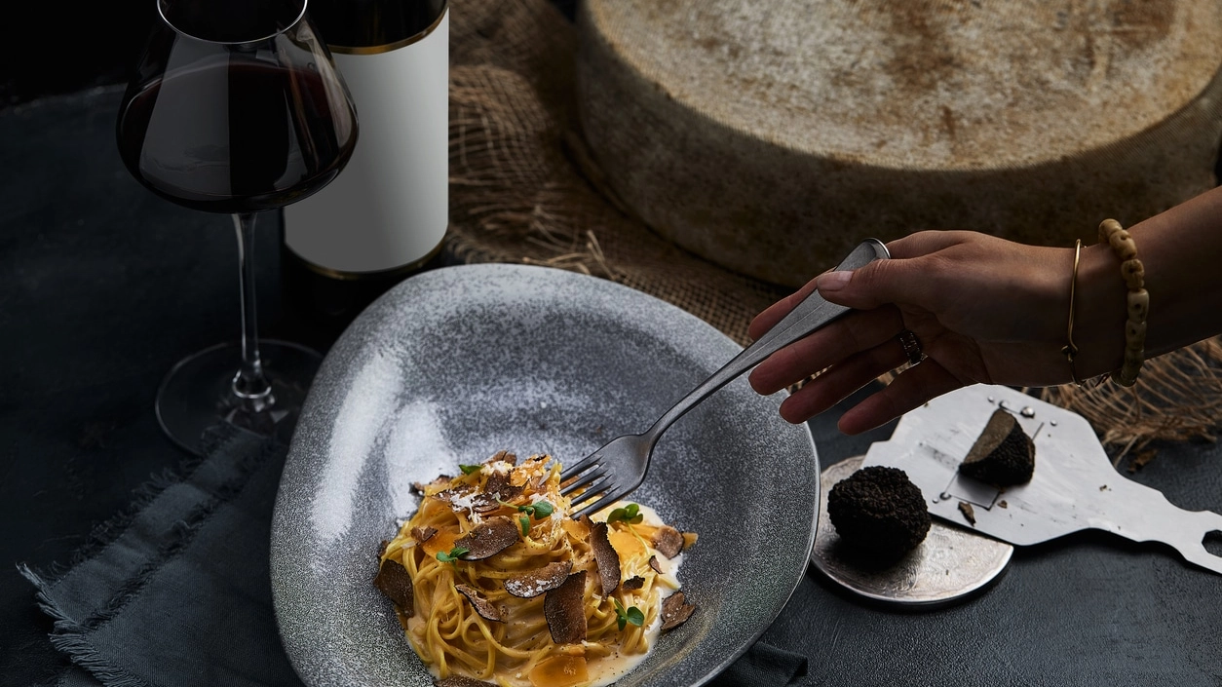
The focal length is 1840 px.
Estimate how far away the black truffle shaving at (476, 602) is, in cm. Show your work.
Opposite edges: (455, 584), (503, 621)
Actual span ~ 2.8 cm
Span in pixels = sqrt((503 - 455)**2 + (621 - 584)**2) = 61 px
Distance = focal length * actual span / span in pixels = 1840 * 2.8 / 61 = 84.5 cm
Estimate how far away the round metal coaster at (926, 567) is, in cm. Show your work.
Opposite edges: (821, 473), (994, 579)
Actual span ~ 10.4 cm
Span in pixels = sqrt((994 - 821)**2 + (579 - 473)**2) = 203 px
Distance = focal length * actual span / span in pixels = 1840 * 10.4 / 203 = 94.3 cm
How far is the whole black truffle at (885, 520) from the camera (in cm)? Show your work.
Opposite edges: (854, 472), (906, 557)
Actual span ~ 5.0 cm
Span in pixels = sqrt((906 - 854)**2 + (557 - 472)**2) = 100 px
Distance = focal length * actual span / span in pixels = 1840 * 5.0 / 100 = 92.0 cm
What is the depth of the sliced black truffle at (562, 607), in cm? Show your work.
Opposite edges: (571, 574), (571, 643)
Actual span ~ 3.2 cm
Span in pixels = 643 - 574 = 69 px
Distance = focal length * actual span / span in pixels = 1840 * 3.2 / 69 = 85.3 cm
